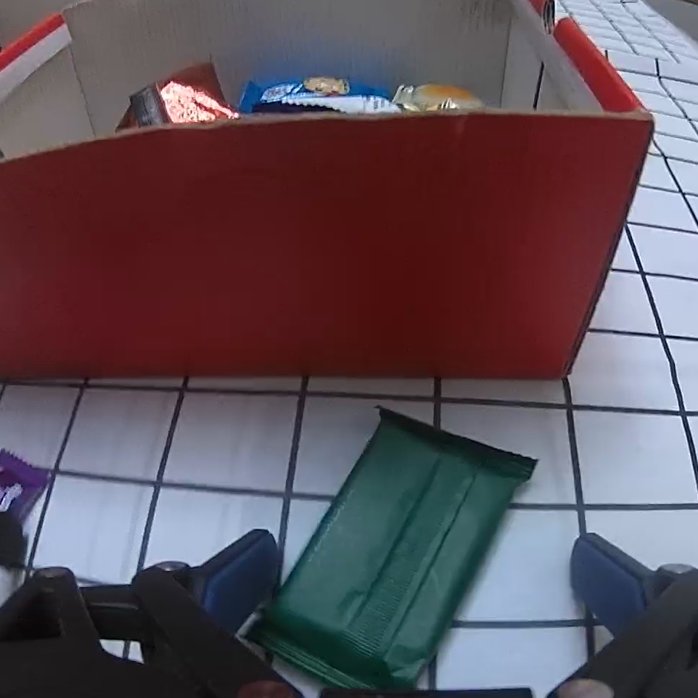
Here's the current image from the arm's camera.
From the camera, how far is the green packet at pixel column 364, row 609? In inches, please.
5.5
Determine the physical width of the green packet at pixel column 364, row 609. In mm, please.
46
